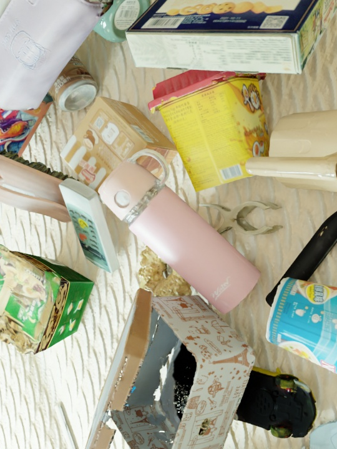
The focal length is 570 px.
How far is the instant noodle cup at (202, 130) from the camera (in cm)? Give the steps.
Edge pixels: (198, 70), (198, 191)
Actual span across the line of sight ≈ 13.4 cm
Apparent span = 191 - 70 = 121 px
Distance = focal length × actual span / apparent span = 570 × 13.4 / 121 = 63.1 cm
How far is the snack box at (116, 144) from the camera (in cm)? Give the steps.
Edge pixels: (83, 118), (159, 176)
Actual span across the line of sight ≈ 11.9 cm
Apparent span = √((159 - 83)² + (176 - 118)²) = 96 px
Distance = focal length × actual span / apparent span = 570 × 11.9 / 96 = 70.7 cm
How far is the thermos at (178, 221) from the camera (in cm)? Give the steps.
Edge pixels: (119, 163), (243, 299)
Actual span across the line of sight ≈ 20.4 cm
Apparent span = √((243 - 119)² + (299 - 163)²) = 184 px
Distance = focal length × actual span / apparent span = 570 × 20.4 / 184 = 63.2 cm
